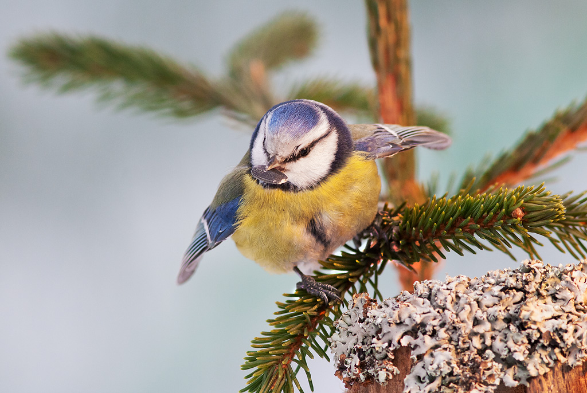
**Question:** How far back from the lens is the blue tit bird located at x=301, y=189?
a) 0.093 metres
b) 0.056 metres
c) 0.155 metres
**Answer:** c) 0.155 metres

